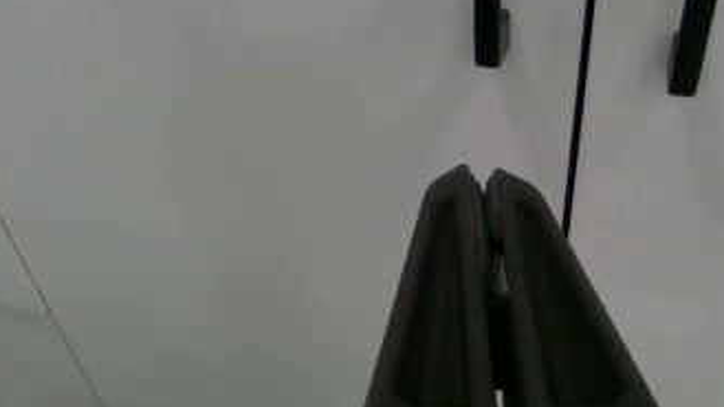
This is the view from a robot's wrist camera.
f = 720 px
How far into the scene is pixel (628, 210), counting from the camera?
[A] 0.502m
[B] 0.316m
[B]
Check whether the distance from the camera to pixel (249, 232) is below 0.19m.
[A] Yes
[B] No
[B]
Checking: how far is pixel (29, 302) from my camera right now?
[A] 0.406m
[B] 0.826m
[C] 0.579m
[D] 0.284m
[C]
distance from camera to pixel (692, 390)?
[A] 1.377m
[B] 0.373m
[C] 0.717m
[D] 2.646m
[B]
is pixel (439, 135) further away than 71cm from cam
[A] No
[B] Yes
[A]
